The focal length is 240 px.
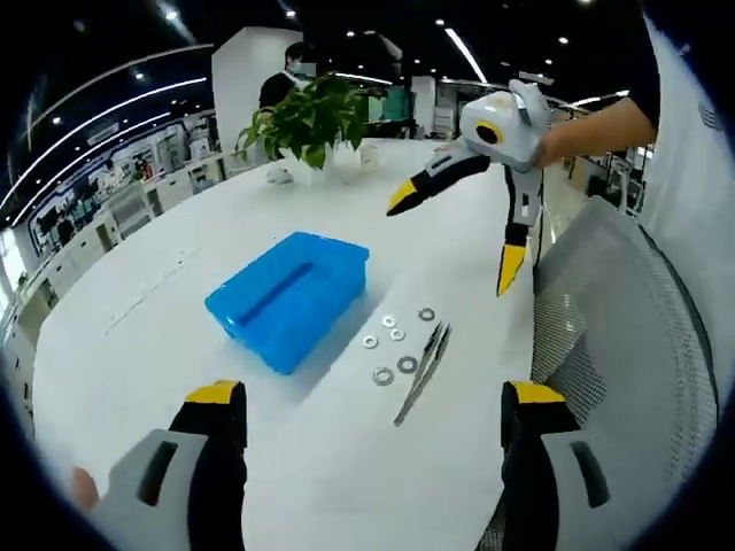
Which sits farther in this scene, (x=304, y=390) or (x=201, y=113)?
(x=201, y=113)

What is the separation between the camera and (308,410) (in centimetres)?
18.4

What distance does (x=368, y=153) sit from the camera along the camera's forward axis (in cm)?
75.0

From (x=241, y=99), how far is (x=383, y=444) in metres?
4.14

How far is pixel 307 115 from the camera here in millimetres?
486

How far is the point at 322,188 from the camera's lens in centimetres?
65.2

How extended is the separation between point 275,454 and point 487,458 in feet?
0.57

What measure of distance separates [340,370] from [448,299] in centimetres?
15.6

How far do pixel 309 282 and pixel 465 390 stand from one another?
0.760 feet

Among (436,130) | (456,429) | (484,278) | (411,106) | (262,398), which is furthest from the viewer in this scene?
(436,130)

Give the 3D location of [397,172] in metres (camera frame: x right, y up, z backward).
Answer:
(0.087, 0.351, -0.764)

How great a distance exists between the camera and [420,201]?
0.27m

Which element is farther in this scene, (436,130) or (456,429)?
(436,130)

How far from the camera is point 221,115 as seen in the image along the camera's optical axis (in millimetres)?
2514

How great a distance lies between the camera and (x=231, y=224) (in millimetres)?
504

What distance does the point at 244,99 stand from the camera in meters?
2.52

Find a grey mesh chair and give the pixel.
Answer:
(597,343)

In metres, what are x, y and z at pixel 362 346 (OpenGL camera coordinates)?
(-0.010, -0.071, -0.240)
